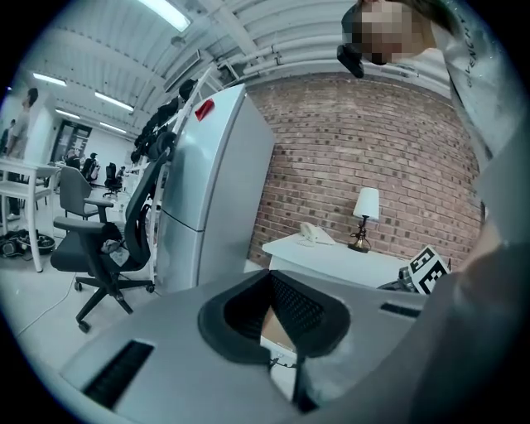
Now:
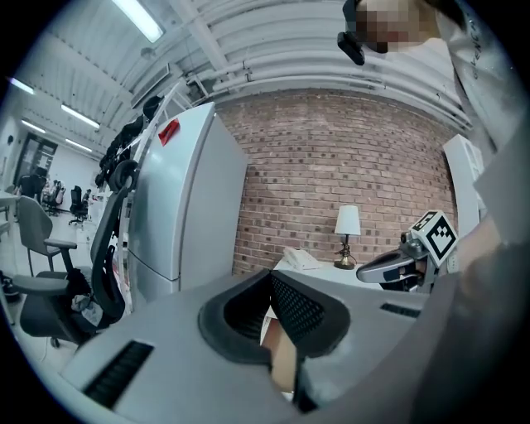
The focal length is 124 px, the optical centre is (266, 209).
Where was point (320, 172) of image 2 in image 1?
[346, 154]
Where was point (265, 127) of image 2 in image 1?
[294, 108]
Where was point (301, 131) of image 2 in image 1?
[329, 113]
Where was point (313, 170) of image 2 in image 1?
[339, 151]
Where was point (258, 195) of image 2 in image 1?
[283, 173]
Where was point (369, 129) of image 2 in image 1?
[400, 117]
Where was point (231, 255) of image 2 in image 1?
[252, 226]
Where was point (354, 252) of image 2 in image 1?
[370, 238]
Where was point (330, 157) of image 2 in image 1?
[356, 141]
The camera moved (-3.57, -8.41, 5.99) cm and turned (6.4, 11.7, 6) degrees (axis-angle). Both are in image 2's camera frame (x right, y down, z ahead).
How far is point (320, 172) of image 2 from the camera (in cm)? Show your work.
Match in image 1: (346, 154)
Lens distortion: too large to triangulate
Depth ≈ 88.8 cm
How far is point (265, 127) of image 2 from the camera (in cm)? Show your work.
Match in image 1: (294, 108)
Lens distortion: too large to triangulate
Depth ≈ 108.7 cm
